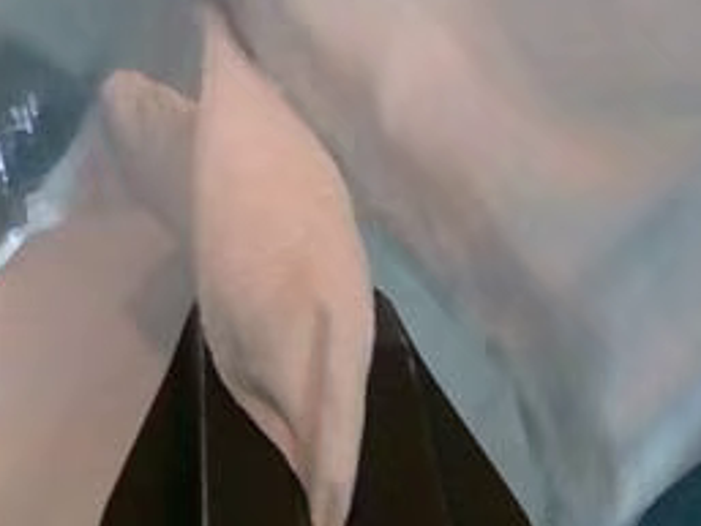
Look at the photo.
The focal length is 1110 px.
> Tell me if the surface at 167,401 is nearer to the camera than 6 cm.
No
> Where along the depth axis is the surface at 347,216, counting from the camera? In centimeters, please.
7.7 cm
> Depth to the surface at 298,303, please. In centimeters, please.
7.8 cm
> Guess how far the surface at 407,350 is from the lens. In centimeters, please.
7.7 cm
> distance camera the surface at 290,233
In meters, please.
0.075 m
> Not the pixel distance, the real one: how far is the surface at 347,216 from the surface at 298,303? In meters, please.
0.007 m
